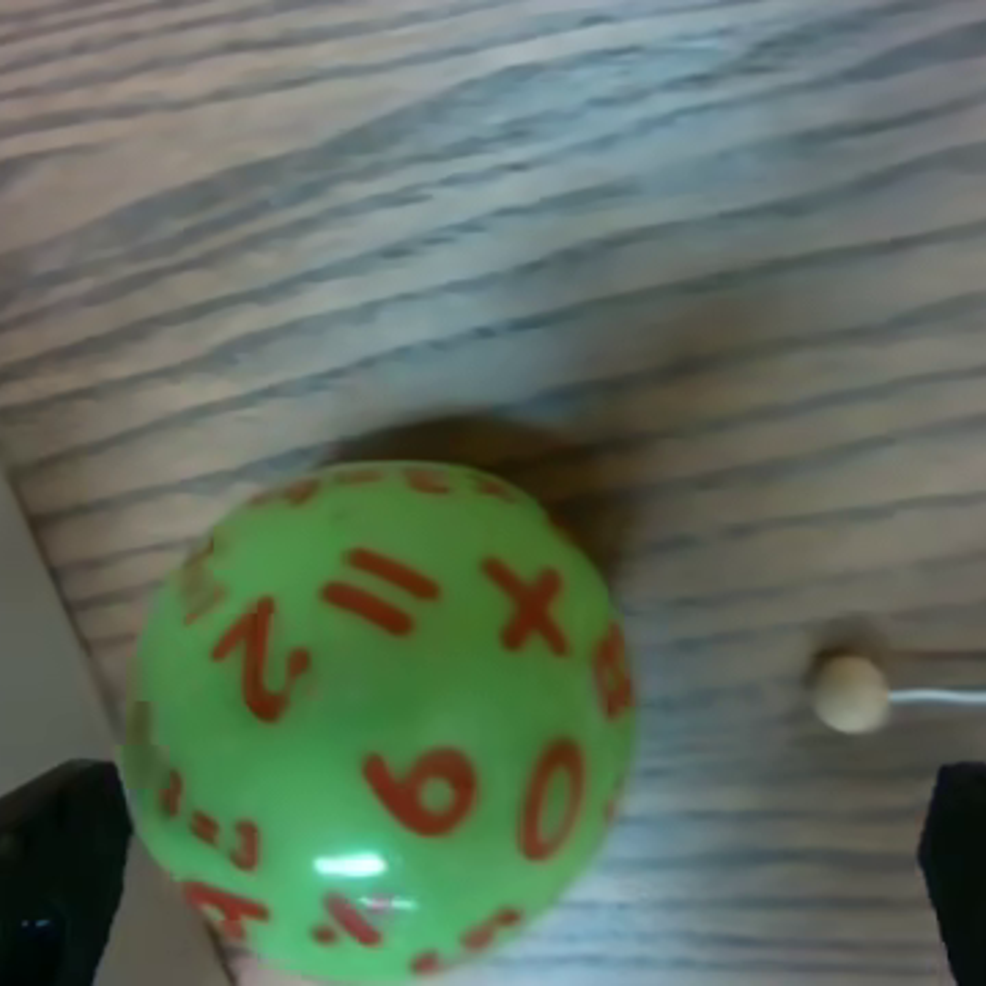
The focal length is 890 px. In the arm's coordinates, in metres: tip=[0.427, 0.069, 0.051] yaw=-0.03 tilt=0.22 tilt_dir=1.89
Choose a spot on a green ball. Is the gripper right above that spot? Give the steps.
Green ball: pixel (379, 718)
Where the gripper would land: (510, 815)
Error right in the image ≈ -0.012 m
Error up in the image ≈ 0.013 m
Image right, in the arm's axes = (cos(yaw), sin(yaw)) = (cos(-0.03), sin(-0.03)) = (1.000, -0.030)
Image up, in the arm's axes = (-sin(yaw), cos(yaw)) = (0.030, 1.000)
Move = error right × image right + error up × image up = -0.012 × (1.000, -0.030) + 0.013 × (0.030, 1.000) = (-0.012, 0.013) m
Goal = tip + move = (0.427, 0.069) + (-0.012, 0.013) = (0.415, 0.082) m
Distance to move = √((-0.012)² + 0.013²) = 0.018 m
Lined up (within 0.02 m)? 0.018 < 0.02, so yes
